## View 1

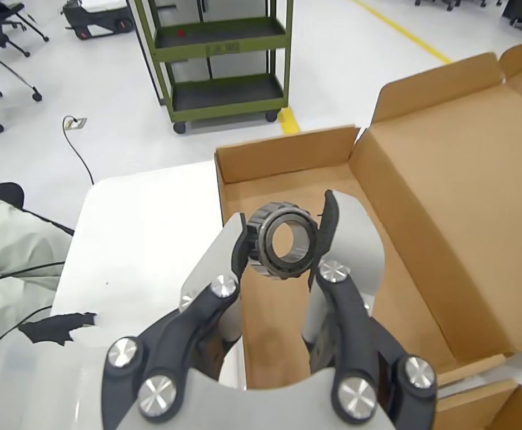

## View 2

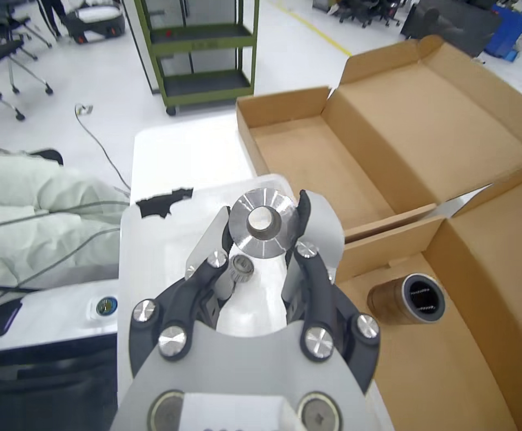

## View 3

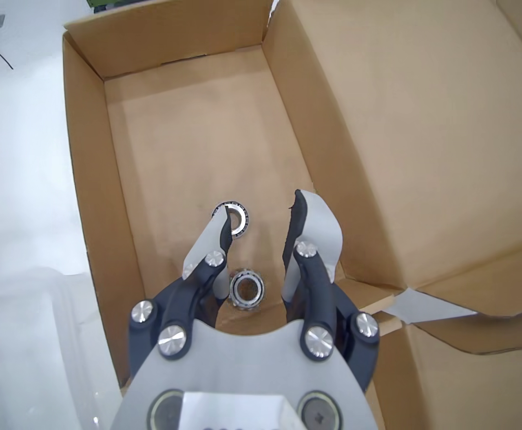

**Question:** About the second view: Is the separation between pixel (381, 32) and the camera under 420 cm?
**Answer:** Yes.

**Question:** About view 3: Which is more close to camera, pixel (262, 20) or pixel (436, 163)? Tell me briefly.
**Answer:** Pixel (436, 163) is closer.

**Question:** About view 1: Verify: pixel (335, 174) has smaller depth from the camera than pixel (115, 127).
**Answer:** Yes.

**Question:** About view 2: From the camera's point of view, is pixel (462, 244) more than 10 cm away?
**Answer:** Yes.

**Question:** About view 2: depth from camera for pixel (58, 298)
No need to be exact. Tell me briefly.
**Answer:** I'd say 46 cm.

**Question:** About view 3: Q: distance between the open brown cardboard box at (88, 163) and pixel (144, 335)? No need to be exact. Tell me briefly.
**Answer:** They're about 16 cm apart.

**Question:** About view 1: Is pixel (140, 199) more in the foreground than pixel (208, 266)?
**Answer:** No.

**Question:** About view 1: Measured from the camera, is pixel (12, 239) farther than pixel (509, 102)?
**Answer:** Yes.

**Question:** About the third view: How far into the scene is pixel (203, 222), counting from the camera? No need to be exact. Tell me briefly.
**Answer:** Around 20 cm.

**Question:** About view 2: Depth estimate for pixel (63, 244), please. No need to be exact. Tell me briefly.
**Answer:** 45 cm, roughly.

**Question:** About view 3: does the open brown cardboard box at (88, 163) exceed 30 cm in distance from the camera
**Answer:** No.

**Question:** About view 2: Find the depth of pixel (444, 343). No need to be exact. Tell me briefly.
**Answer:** 22 cm, roughly.

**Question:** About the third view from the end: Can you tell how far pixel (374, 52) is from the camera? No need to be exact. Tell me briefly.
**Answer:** Estimated at 194 cm.

